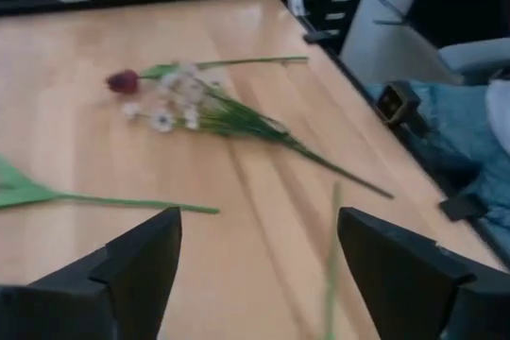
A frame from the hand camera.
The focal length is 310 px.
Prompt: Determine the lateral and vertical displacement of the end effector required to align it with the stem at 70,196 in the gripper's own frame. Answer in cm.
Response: 19.2 cm left, 8.5 cm down

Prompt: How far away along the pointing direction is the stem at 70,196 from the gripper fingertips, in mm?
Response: 212 mm

